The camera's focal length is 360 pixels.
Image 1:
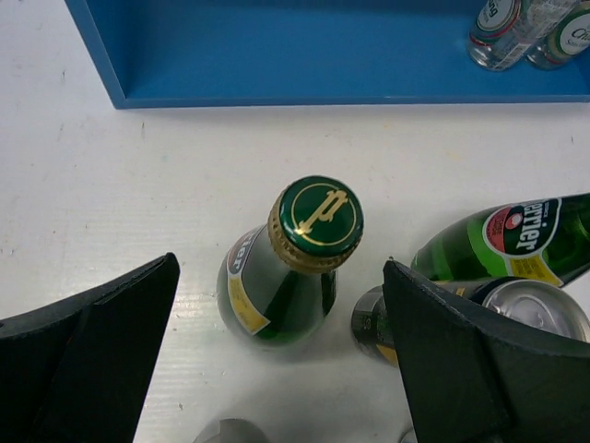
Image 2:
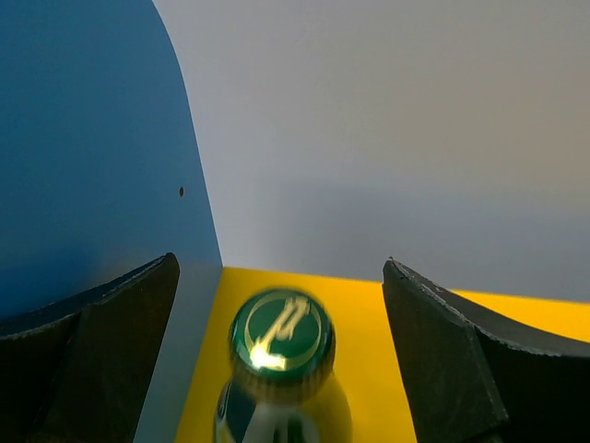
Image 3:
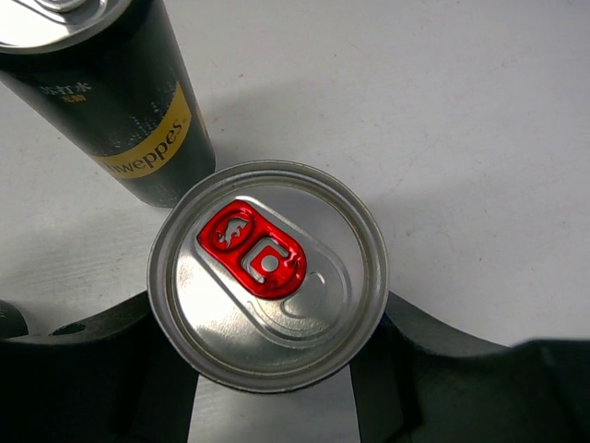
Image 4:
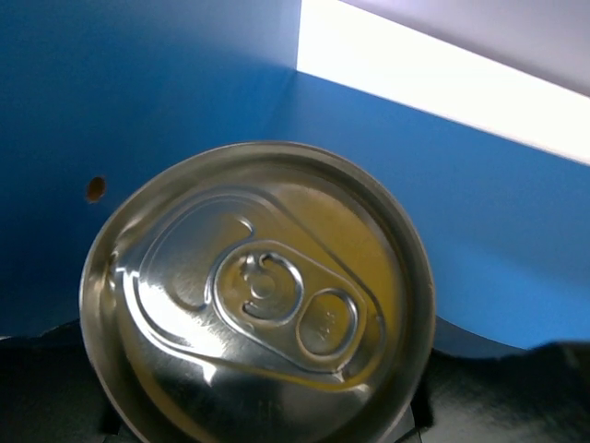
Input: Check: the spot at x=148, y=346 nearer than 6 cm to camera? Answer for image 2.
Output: no
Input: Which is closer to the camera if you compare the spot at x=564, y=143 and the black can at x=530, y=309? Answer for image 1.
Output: the black can at x=530, y=309
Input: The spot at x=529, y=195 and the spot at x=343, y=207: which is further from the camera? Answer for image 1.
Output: the spot at x=529, y=195
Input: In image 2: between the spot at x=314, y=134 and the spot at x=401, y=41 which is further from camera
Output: the spot at x=314, y=134
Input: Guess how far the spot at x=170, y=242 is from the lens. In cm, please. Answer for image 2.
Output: 19.6 cm
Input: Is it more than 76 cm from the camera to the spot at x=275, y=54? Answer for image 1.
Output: no
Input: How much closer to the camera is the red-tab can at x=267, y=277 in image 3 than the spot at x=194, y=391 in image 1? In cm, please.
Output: 15.9 cm
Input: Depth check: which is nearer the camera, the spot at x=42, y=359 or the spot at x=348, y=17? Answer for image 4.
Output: the spot at x=42, y=359
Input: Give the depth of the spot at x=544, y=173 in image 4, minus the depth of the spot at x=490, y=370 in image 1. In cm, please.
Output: 16.7 cm
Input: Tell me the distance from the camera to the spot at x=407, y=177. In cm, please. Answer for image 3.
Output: 23.7 cm
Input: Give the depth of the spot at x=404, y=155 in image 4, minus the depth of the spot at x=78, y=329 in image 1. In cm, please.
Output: 15.3 cm
